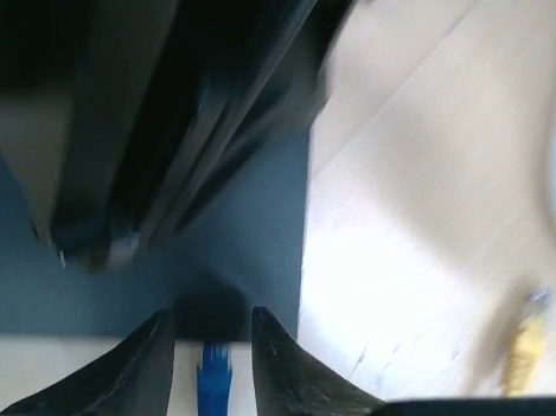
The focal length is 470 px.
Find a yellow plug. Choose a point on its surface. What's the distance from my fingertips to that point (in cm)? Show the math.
Where the fingertips would meet: pixel (212, 320), depth ≈ 14.9 cm
Yellow plug: pixel (528, 345), depth ≈ 17.8 cm
Ahead = object depth − fingertip depth = 17.8 − 14.9 = 2.9 cm
Right of the fingertips ≈ 12.0 cm
Down from the fingertips ≈ 1.4 cm
Distance = √(ahead² + right² + down²) = √(2.9² + 12.0² + 1.4²) = 12.4 cm
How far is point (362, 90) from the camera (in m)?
0.179
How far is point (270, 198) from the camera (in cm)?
16.9
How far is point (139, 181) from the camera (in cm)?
8.1
